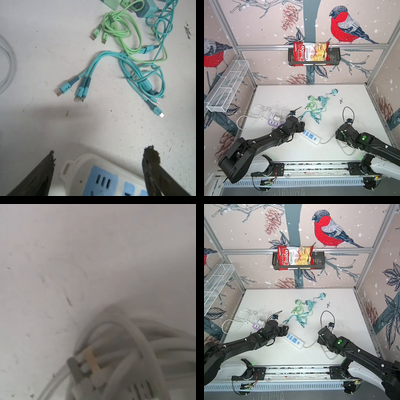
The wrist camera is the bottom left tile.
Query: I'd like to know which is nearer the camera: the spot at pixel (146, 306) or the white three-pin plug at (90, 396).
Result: The white three-pin plug at (90, 396) is closest.
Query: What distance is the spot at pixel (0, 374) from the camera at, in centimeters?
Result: Roughly 16.5cm.
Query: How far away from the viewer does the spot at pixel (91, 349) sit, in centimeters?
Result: Looks like 14.1cm.
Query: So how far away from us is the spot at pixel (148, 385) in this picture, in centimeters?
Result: Roughly 12.5cm.
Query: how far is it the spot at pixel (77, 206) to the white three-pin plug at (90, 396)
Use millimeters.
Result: approx 142mm
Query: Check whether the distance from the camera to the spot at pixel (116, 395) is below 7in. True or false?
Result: True
